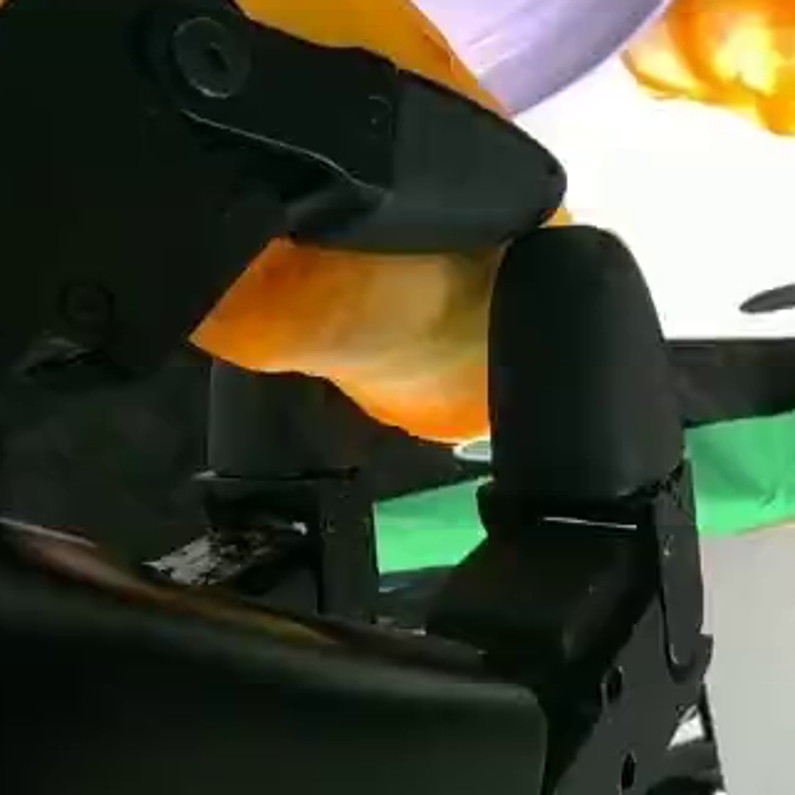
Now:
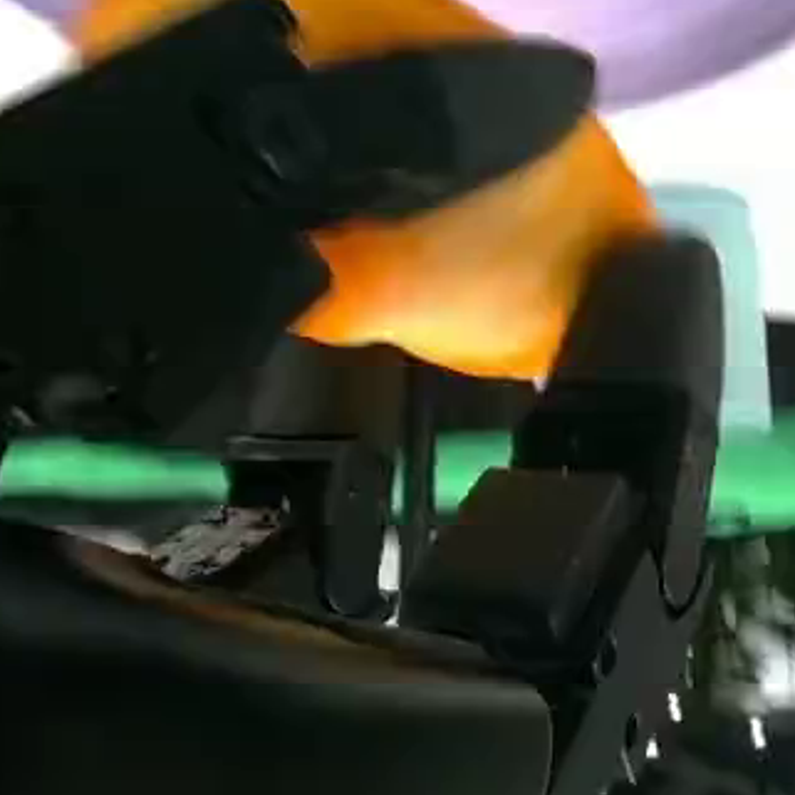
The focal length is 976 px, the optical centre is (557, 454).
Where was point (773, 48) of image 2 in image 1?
[593, 58]
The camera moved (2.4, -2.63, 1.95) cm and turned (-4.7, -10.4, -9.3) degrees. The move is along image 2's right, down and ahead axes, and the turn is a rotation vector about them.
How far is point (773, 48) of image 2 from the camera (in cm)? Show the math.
In image 1: (593, 58)
Lens distortion: small
Corrected for the turn = (593, 58) rotated by (4.7, 10.4, 9.3) degrees = (854, -25)
Shift in x = 854 - 773 = 81 px
Pixels from centre = 854 - 557 = 297 px
Depth = (focal length * move right - pixels from centre * move ahead) / shift = (976 * 2.4 - 297 * 1.95) / 81 = (2342.4 - 579.15) / 81 = 1763.25 / 81 = 21.8 cm
